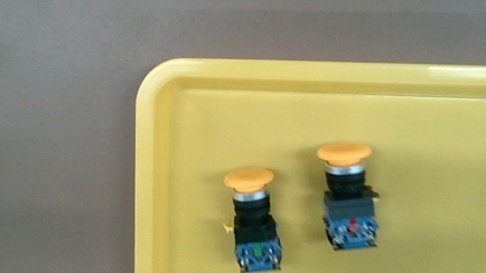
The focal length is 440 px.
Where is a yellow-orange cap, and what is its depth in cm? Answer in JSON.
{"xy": [245, 179], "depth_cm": 33.8}
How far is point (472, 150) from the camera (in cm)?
33.7
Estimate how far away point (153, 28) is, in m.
0.353
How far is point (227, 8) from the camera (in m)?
0.344
